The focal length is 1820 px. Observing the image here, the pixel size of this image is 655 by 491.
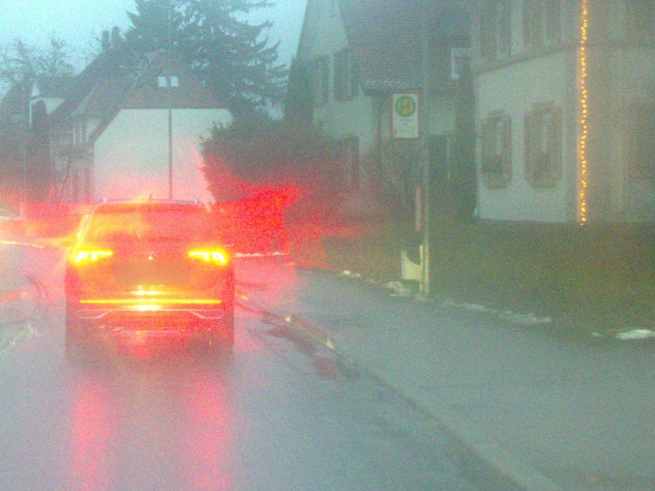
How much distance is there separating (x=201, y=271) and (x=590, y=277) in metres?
4.46

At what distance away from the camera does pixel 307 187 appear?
52.6 meters

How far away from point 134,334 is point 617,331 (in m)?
5.02

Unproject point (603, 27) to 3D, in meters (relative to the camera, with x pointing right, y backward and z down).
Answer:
(5.47, -36.19, -4.29)

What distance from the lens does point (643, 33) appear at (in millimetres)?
36285

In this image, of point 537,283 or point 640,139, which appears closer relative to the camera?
point 537,283

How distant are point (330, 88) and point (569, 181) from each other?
25.4m

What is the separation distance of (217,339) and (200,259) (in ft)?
2.72

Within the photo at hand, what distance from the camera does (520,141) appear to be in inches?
1650

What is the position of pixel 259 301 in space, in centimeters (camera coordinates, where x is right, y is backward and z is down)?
(-69, -1842, 57)

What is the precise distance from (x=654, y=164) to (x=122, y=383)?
20.3 m

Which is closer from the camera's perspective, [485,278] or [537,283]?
[537,283]

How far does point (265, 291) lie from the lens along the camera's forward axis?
18.5 metres

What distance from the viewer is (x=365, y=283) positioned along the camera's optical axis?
34980 mm

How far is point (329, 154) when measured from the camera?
5282cm

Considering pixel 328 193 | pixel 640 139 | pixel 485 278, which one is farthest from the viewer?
pixel 328 193

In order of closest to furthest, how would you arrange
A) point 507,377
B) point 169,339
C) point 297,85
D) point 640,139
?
point 507,377
point 169,339
point 640,139
point 297,85

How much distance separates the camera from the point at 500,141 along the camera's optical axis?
141 feet

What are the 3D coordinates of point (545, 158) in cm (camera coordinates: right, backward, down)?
(469, -3922, -187)

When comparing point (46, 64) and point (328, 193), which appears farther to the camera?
point (328, 193)

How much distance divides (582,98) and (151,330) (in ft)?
65.6

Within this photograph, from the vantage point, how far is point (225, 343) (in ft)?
60.5

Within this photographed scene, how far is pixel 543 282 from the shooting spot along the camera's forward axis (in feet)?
72.1
